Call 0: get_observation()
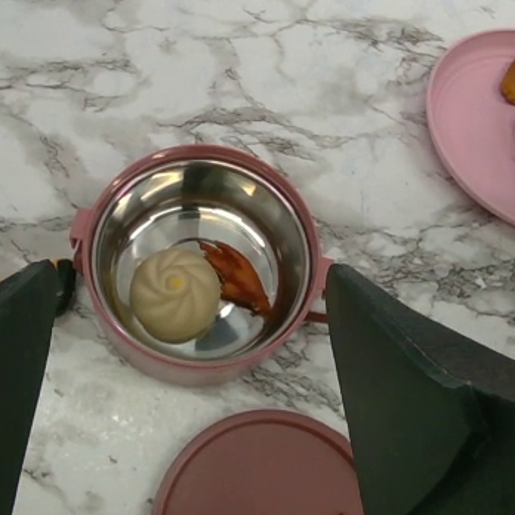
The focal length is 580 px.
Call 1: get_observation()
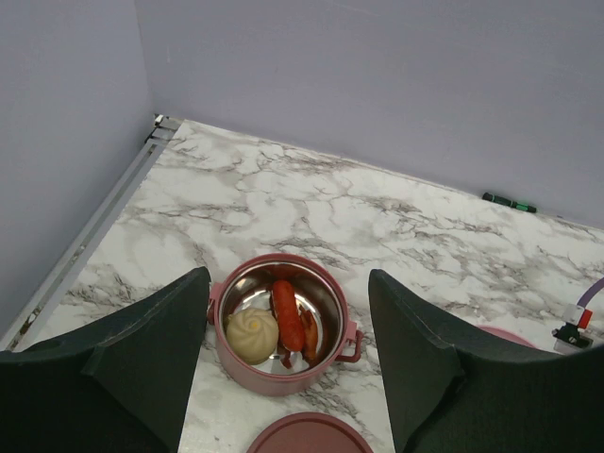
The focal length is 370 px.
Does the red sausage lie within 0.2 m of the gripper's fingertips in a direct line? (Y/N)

N

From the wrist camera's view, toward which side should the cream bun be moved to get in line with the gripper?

right

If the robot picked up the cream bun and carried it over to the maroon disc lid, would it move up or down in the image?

down

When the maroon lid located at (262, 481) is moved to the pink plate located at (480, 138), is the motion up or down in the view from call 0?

up

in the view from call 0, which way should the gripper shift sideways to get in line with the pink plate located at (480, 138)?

right

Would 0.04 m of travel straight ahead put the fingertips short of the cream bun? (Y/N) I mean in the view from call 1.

Y

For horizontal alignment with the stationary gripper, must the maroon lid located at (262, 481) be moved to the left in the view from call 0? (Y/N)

Y

